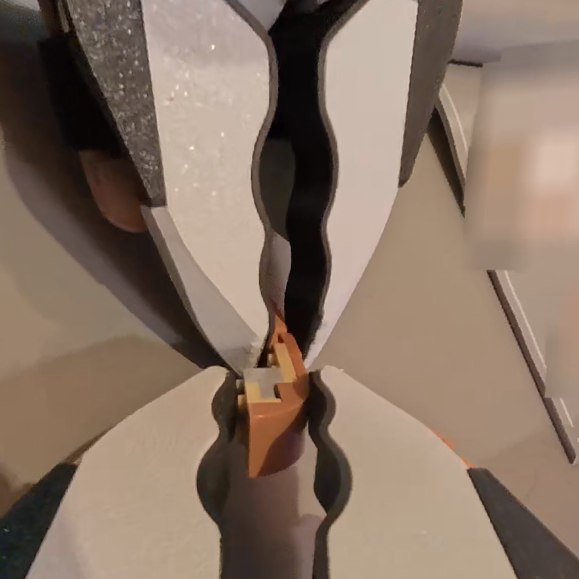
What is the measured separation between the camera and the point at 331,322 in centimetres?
15.6

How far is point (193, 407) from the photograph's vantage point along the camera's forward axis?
10.7cm

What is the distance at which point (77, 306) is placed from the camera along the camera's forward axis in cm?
15.8

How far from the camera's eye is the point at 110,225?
0.176 meters

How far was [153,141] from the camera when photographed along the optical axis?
0.122 m

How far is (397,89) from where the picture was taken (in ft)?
0.489
